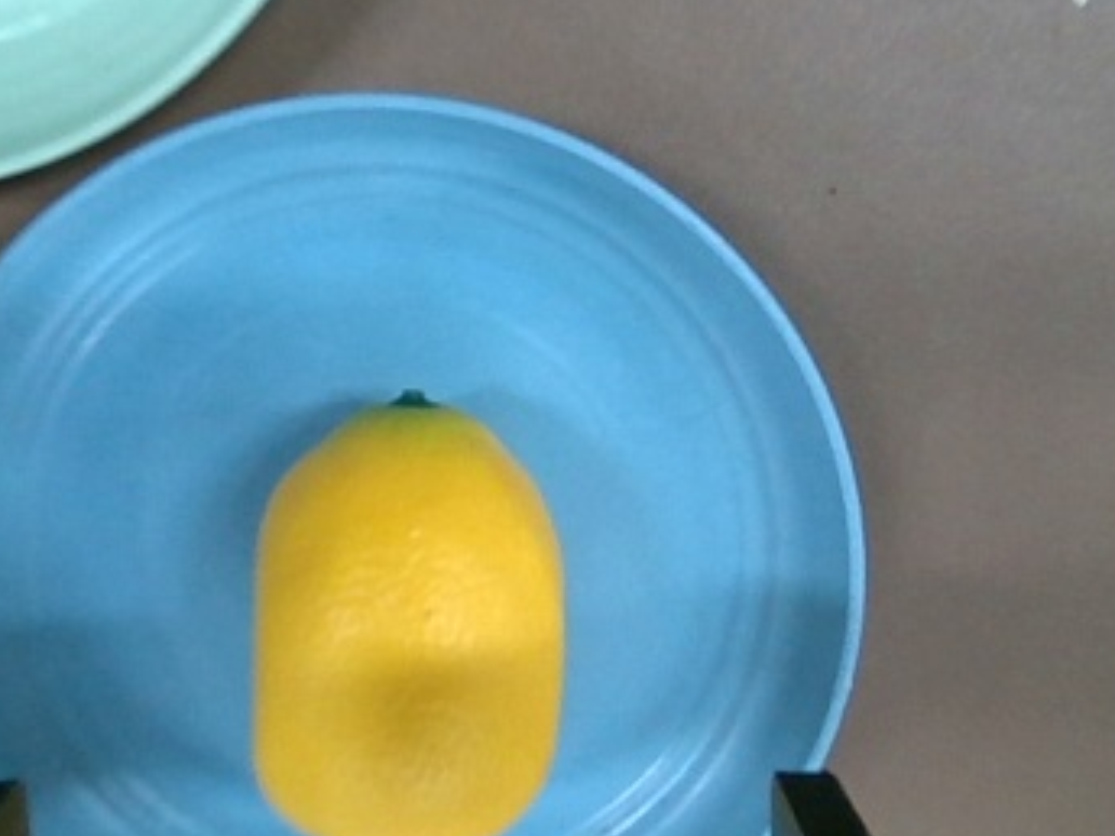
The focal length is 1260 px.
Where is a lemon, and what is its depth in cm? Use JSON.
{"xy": [406, 594], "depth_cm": 22.0}
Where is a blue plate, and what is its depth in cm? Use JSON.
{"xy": [286, 264], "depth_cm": 25.7}
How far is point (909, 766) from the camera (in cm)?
28.6
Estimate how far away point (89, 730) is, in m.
0.27
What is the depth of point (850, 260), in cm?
26.9
